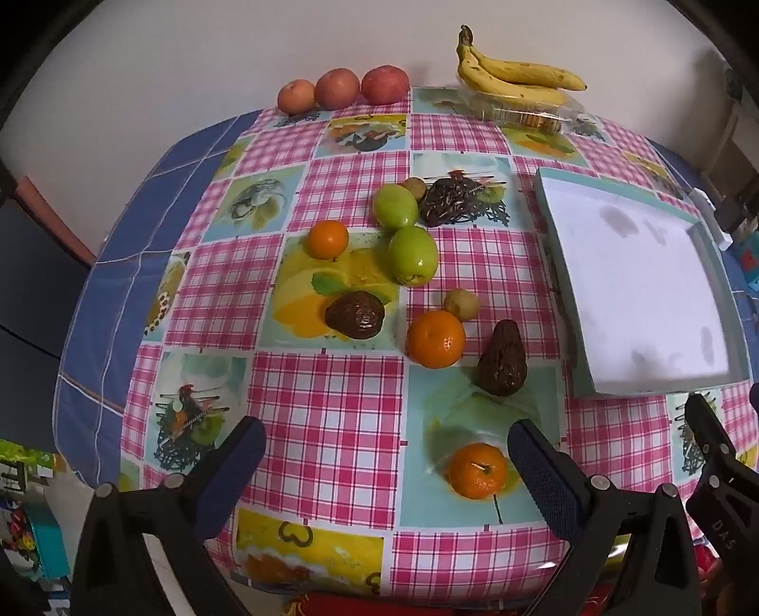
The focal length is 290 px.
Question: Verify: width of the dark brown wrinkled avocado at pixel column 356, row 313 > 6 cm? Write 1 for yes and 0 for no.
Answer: 0

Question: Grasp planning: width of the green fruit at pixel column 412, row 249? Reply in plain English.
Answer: A grasp on the green fruit at pixel column 412, row 249 requires a jaw opening of about 3.4 cm.

